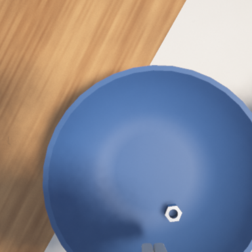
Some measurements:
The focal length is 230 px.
Query: Is the nut at (175, 216) less than 8 inches from the camera? Reply YES or NO.
Result: YES.
Query: Find the depth of the bowl at (157, 164). (Unit: inches)
Result: 6 inches.
Query: Ranking the point at (64, 161) and the point at (80, 11) by distance from the camera, which comes out farther?
Result: The point at (80, 11).
Query: If I drew a straight line from the nut at (175, 216) to the point at (39, 44), how long would it be? (Unit: inches)
Result: 6 inches.
Query: Taking depth into account, what's the distance between the bowl at (157, 164) and the point at (81, 7)? (Unit: inches)
Result: 5 inches.
Query: Distance of the point at (39, 44) from the lens? (Unit: inches)
Result: 6 inches.
